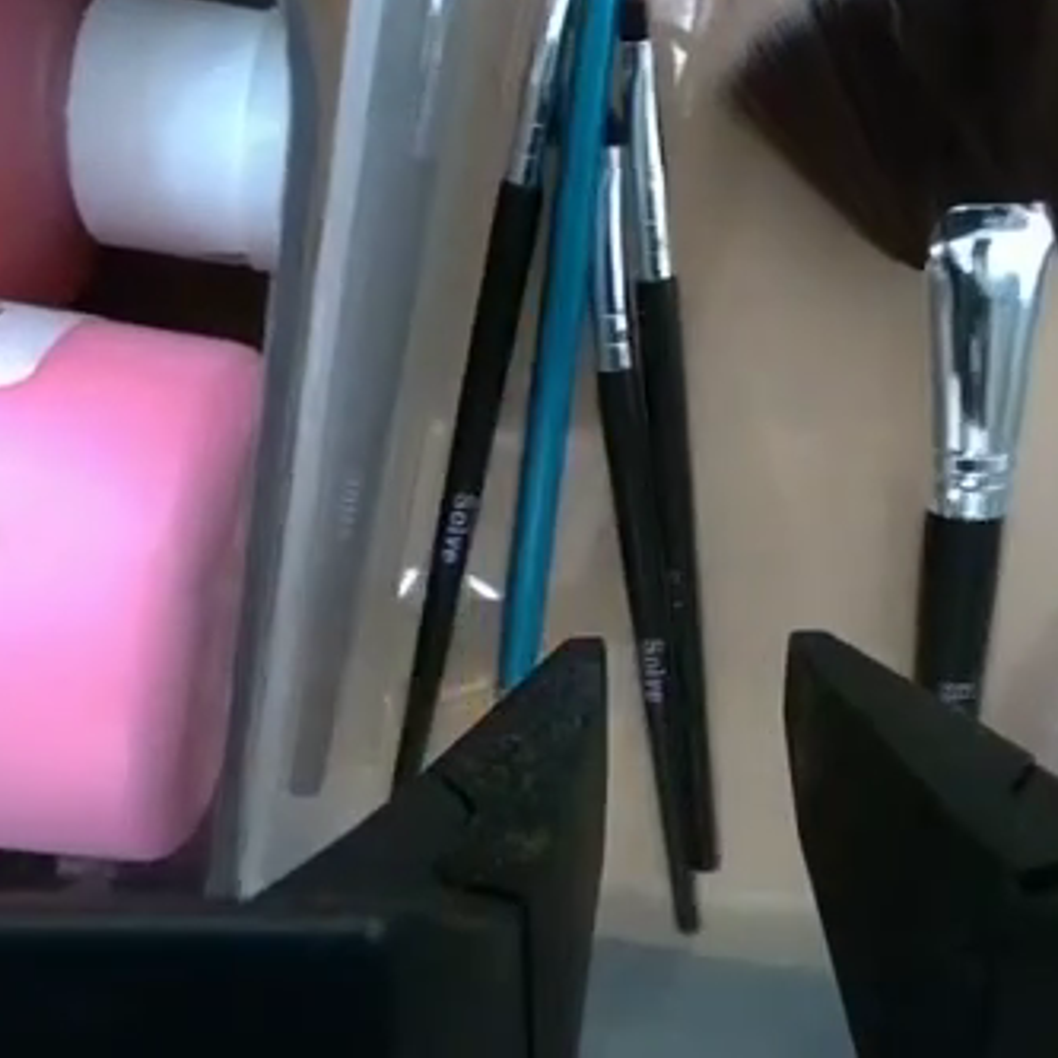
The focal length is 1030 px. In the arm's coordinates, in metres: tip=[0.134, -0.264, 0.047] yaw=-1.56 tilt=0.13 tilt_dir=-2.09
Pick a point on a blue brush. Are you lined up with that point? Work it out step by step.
Blue brush: at (541, 474)
Where the gripper would land: (635, 489)
Error right in the picture ≈ -0.014 m
Error up in the picture ≈ 0.002 m
Picture right, in the arm's axes = (cos(yaw), sin(yaw)) = (cos(-1.56), sin(-1.56)) = (0.011, -1.000)
Picture up, in the arm's axes = (-sin(yaw), cos(yaw)) = (1.000, 0.011)
Move = error right × picture right + error up × picture up = -0.014 × (0.011, -1.000) + 0.002 × (1.000, 0.011) = (0.002, 0.014) m
Target = tip + move = (0.134, -0.264) + (0.002, 0.014) = (0.136, -0.250) m
Distance to move = √(0.002² + 0.014²) = 0.014 m
Lined up (within 0.02 m)? 0.014 < 0.02, so yes
